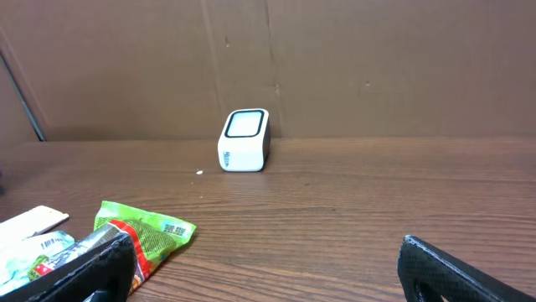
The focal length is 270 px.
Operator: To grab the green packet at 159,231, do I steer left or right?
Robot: left
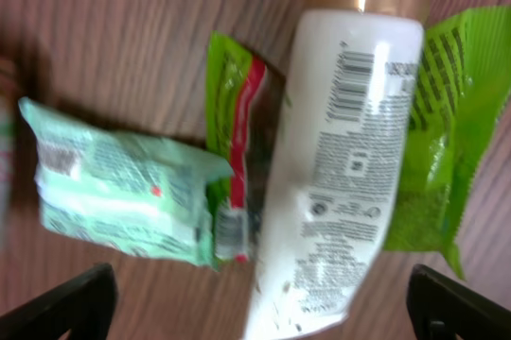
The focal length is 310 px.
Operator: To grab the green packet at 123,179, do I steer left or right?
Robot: left
